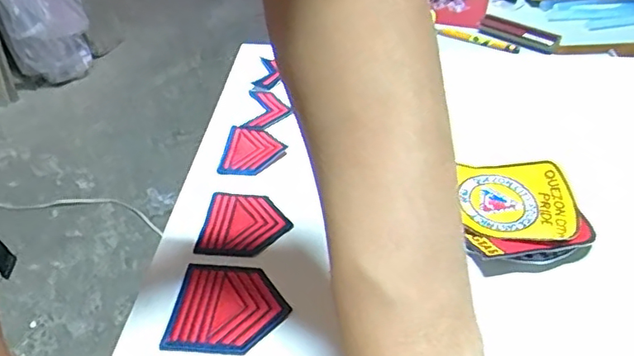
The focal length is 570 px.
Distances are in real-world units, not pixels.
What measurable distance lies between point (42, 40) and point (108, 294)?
104.8cm

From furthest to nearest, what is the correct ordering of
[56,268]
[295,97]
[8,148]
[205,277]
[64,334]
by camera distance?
[8,148] > [56,268] > [64,334] > [205,277] > [295,97]

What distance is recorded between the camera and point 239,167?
44.5cm

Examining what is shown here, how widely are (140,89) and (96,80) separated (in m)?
0.197

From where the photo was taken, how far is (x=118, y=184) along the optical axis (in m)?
1.564

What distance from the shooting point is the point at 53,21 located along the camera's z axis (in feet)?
5.881

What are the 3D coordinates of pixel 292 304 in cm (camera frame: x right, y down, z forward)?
(-1.5, 7.6, 34.1)

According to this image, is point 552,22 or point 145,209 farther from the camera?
point 145,209

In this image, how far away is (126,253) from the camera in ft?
4.432

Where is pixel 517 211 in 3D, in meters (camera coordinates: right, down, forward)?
(0.142, 0.024, 0.402)

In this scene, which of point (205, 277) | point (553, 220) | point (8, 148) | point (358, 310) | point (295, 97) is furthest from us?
point (8, 148)

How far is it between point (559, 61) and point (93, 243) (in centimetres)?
114.2

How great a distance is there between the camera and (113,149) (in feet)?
5.636

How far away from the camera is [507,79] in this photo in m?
0.702

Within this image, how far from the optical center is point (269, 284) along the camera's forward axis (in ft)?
1.158

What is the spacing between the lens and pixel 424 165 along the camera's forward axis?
0.228m

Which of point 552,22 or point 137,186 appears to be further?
point 137,186

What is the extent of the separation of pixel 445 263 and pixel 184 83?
1874 mm

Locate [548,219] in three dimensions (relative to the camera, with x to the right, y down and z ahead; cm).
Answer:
(16.3, 2.9, 39.8)

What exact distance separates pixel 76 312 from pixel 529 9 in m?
1.052

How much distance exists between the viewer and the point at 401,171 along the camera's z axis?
0.744 feet

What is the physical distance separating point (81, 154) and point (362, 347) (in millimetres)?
1627

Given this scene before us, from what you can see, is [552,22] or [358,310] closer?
[358,310]
